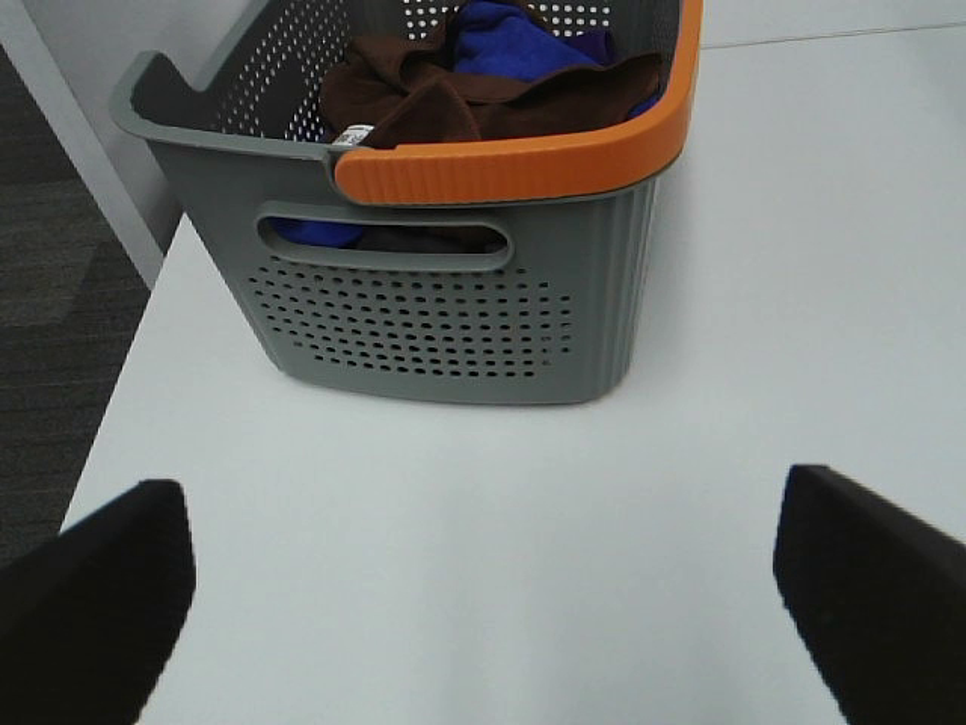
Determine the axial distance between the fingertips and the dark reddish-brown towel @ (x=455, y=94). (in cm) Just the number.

39.0

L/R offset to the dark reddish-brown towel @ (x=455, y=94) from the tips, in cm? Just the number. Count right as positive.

-1.0

